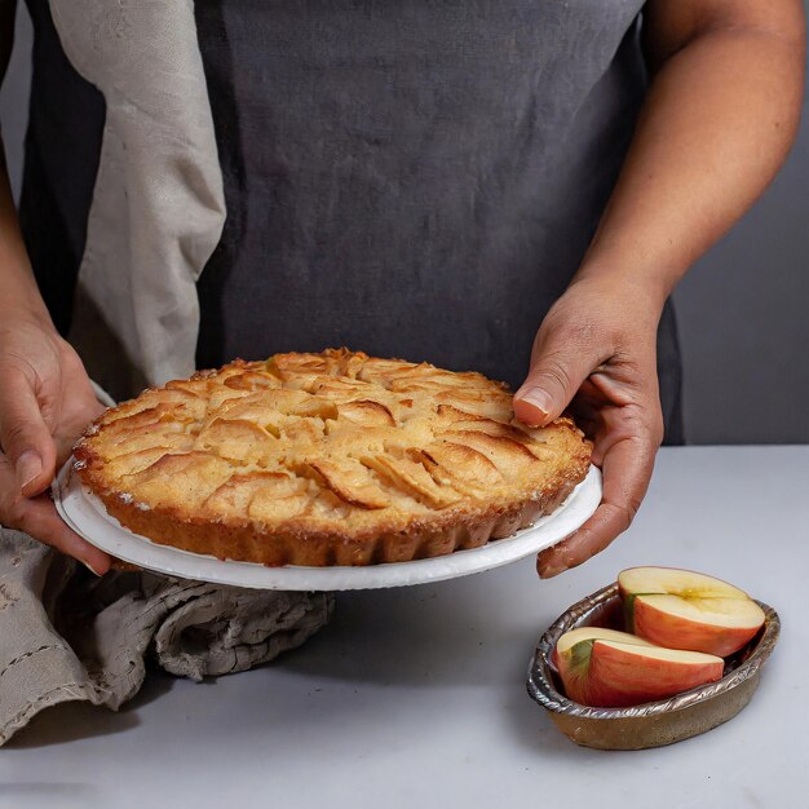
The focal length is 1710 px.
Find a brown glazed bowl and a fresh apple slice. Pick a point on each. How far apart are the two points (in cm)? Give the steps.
Brown glazed bowl: pixel (644, 715), depth ~ 80.4 cm
Fresh apple slice: pixel (627, 668), depth ~ 81.2 cm
Offset across the image ~ 2.2 cm
Depth offset = 81.2 - 80.4 = 0.8 cm
Distance = sqrt(offset across the image**2 + depth offset**2) = sqrt(2.2**2 + 0.8**2) = 2.3 cm
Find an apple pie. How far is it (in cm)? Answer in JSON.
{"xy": [327, 462], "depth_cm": 85.6}
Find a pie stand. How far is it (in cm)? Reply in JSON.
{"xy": [313, 579], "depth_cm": 80.3}
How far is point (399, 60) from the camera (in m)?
1.102
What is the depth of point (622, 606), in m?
0.887
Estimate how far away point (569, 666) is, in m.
0.835
